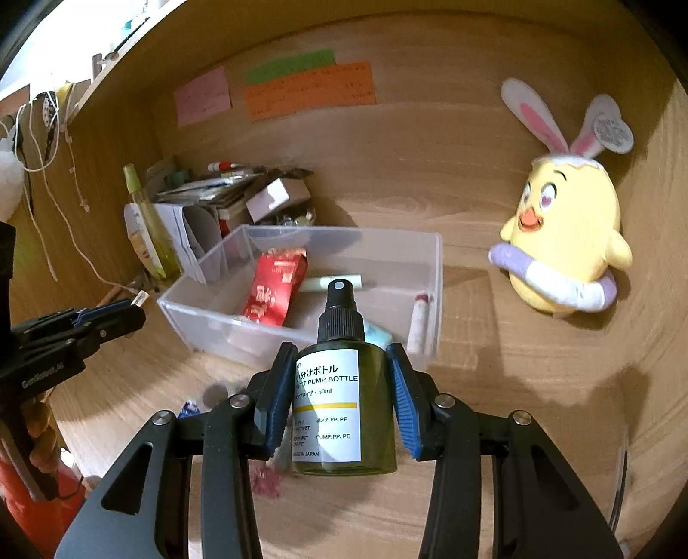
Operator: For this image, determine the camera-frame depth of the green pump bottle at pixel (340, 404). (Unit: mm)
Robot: 83
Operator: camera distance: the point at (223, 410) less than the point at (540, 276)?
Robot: yes
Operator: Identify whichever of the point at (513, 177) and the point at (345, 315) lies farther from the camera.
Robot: point at (513, 177)
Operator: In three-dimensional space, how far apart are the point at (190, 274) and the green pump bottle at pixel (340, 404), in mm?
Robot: 249
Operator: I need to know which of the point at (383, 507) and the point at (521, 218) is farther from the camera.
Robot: point at (521, 218)
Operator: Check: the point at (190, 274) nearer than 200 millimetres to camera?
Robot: no
